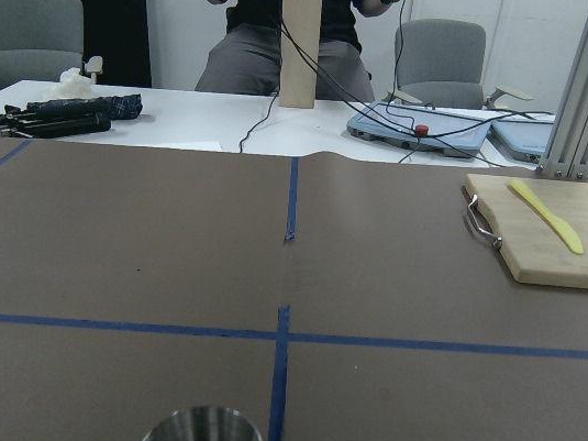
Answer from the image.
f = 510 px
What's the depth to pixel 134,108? 1176 mm.
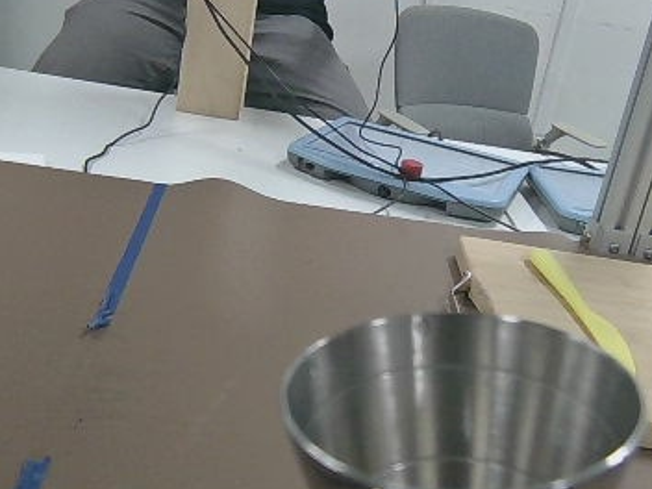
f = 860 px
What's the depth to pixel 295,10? 1654 mm.
